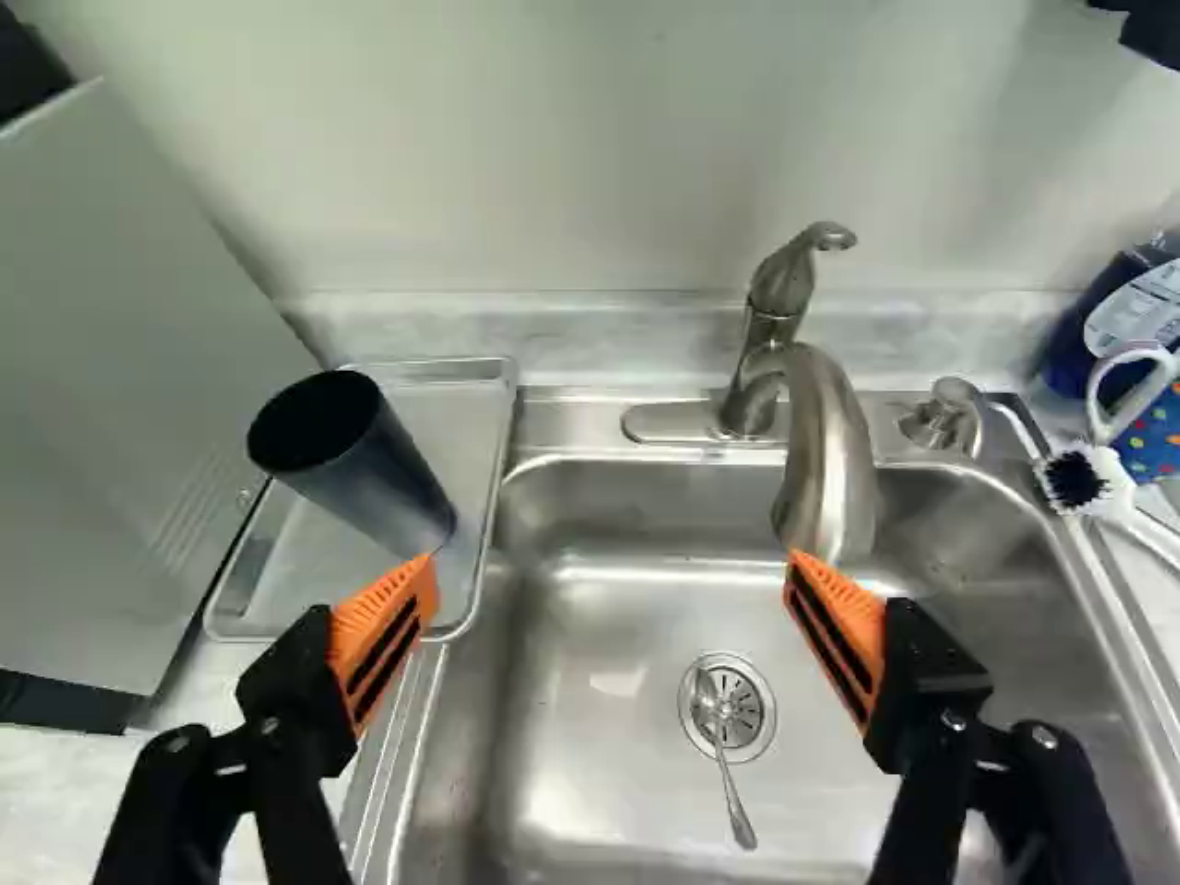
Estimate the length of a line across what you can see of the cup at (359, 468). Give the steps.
Physical size ≈ 8.4 cm
Edge pixels: (331, 513), (395, 412)
Size in pixels = √((395 − 331)² + (513 − 412)²) = 120 px
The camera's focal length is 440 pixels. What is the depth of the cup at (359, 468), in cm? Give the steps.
Depth = focal length × physical size / size in pixels = 440 × 8.4 / 120 = 30.8 cm
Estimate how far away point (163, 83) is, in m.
0.338
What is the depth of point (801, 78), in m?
0.319
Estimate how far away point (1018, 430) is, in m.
0.460
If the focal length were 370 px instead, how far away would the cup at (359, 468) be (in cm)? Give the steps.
Depth = focal length × physical size / size in pixels = 370 × 8.4 / 120 = 25.9 cm
